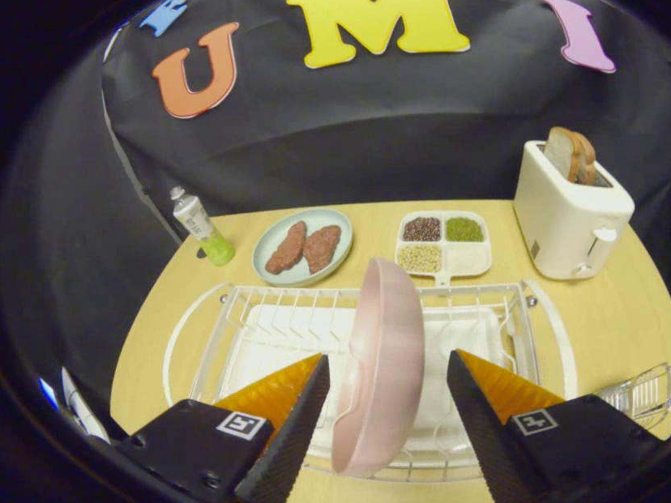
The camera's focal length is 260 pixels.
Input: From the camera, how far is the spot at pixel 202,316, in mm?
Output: Around 479 mm
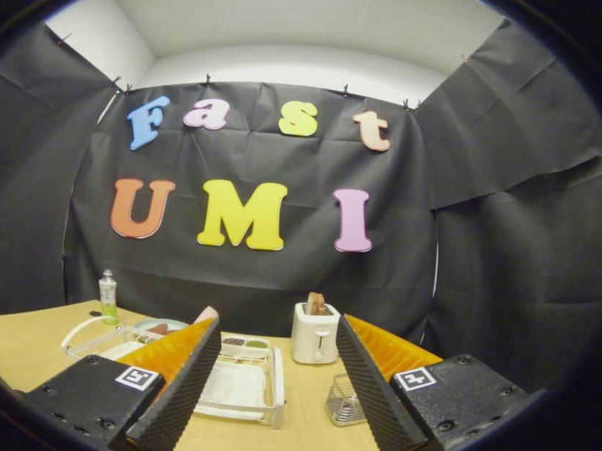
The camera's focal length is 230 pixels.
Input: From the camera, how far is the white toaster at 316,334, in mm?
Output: Around 527 mm
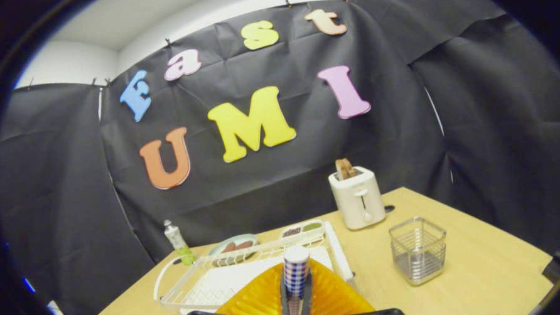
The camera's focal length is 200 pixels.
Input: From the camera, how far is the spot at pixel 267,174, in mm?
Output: Around 876 mm
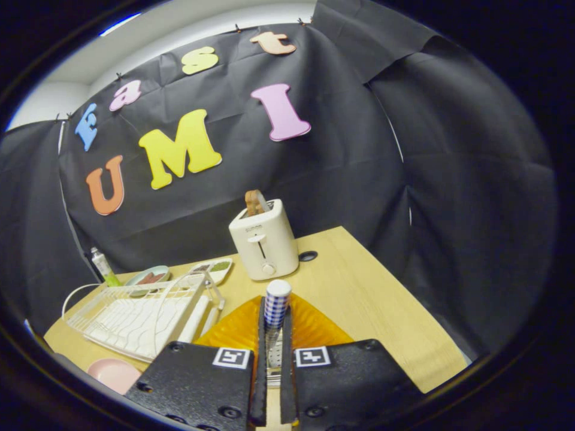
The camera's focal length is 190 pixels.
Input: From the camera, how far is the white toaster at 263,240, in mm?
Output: Around 392 mm
